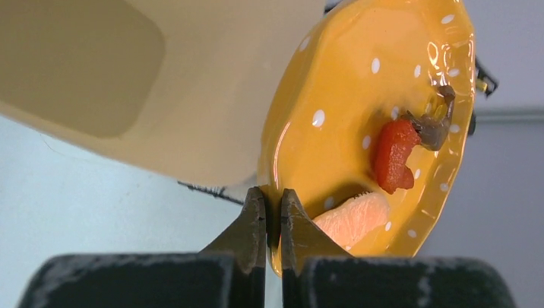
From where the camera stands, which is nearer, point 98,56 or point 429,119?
point 429,119

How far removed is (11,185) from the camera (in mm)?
346

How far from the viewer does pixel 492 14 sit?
1.735 ft

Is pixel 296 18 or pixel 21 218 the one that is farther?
pixel 21 218

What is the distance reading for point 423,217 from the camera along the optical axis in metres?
0.25

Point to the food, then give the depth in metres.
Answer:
(393, 152), 0.185 metres

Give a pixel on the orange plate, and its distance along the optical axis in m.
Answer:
[351, 114], 0.171 m

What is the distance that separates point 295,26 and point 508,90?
0.72 m

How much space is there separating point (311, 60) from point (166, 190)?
1.196 ft

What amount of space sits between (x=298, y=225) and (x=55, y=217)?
376 mm

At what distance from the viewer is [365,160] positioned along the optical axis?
0.614 ft

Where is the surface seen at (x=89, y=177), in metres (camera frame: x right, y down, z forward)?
(-0.216, 0.028, 0.391)

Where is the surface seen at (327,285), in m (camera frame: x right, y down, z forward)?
(0.006, 0.013, 0.033)

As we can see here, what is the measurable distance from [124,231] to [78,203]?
0.07 metres

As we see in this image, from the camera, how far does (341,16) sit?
14.1 centimetres

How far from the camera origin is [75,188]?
15.06 inches

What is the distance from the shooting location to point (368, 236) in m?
0.21

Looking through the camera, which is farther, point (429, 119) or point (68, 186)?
point (68, 186)

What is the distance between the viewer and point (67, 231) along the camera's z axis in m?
0.38
